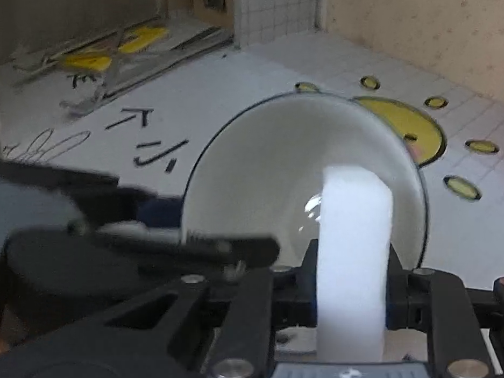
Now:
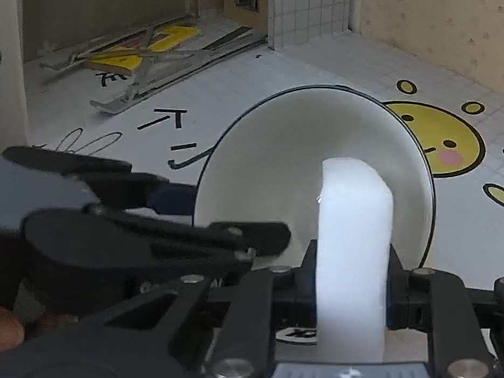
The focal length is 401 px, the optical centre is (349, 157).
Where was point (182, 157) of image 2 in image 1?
[147, 154]
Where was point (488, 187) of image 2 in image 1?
[448, 180]
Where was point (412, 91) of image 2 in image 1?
[376, 86]
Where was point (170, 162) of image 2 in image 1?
[136, 159]
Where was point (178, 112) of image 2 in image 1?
[145, 111]
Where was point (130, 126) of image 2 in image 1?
[99, 126]
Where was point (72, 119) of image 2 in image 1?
[43, 120]
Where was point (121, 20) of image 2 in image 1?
[93, 22]
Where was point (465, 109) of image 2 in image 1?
[428, 104]
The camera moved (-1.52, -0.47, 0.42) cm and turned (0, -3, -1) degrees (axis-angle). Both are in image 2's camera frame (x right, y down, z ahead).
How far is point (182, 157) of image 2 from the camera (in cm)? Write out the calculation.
In image 1: (147, 154)
Lens distortion: too large to triangulate
Depth: about 29.8 cm
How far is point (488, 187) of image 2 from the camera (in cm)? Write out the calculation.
In image 1: (448, 180)
Lens distortion: too large to triangulate
Depth: about 30.4 cm
